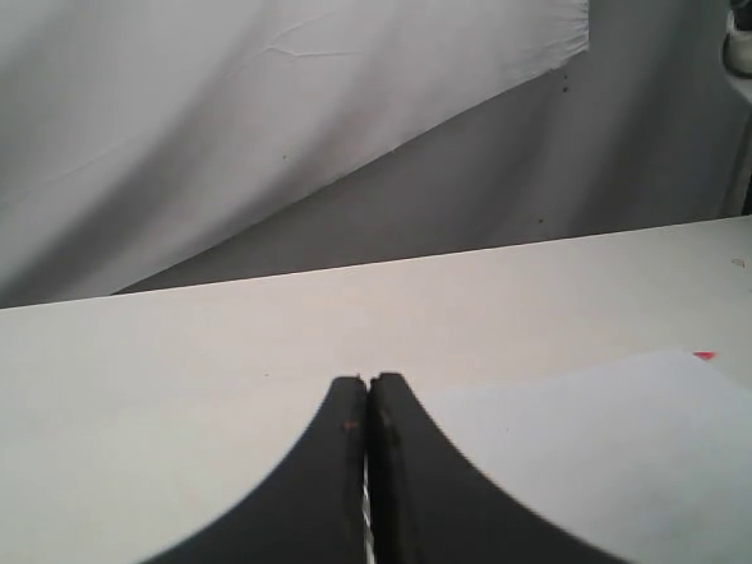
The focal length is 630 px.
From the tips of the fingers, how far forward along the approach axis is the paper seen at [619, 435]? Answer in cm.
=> 27.6cm
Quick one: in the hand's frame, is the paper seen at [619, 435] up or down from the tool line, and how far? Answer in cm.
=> 18.8cm down
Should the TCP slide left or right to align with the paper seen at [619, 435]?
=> Right
